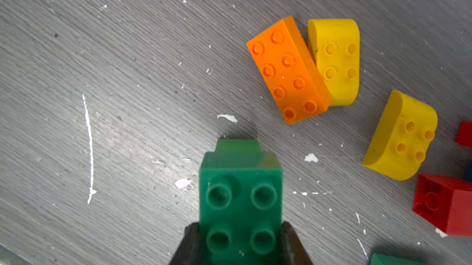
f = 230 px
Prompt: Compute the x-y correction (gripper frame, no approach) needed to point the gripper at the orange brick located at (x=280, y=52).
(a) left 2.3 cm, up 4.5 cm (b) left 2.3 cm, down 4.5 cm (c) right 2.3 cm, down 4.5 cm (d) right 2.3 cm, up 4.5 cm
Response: d

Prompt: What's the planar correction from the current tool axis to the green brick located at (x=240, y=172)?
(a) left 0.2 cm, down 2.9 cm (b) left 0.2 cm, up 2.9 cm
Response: b

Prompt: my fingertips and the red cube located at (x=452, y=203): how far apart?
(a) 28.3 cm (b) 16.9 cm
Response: b

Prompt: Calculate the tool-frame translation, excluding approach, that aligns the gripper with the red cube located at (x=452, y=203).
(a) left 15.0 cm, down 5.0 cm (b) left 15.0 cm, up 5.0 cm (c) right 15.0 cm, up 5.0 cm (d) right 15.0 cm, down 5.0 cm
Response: d

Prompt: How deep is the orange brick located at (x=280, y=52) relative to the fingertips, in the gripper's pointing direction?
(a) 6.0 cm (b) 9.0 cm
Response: b

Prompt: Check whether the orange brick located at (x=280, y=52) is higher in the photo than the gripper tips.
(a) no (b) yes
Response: b

